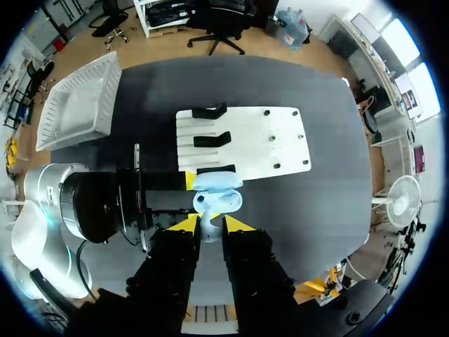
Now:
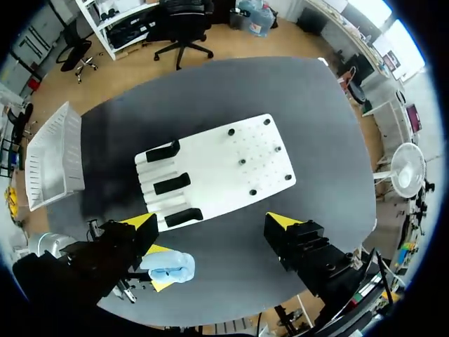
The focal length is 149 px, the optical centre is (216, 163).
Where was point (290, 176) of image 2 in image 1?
[307, 161]
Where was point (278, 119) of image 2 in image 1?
[303, 115]
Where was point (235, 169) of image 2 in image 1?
[265, 143]
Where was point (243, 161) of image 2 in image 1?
[273, 138]
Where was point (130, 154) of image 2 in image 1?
[171, 109]
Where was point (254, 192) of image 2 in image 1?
[278, 165]
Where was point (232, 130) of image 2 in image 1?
[268, 112]
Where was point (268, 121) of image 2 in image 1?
[296, 113]
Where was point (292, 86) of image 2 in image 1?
[317, 93]
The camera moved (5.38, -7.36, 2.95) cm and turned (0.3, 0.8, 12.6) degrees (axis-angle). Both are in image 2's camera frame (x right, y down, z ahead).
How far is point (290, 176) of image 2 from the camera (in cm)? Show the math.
In image 1: (307, 161)
Lens distortion: too large to triangulate
Depth ≈ 27.1 cm
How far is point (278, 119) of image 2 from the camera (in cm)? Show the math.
In image 1: (303, 115)
Lens distortion: too large to triangulate
Depth ≈ 29.9 cm
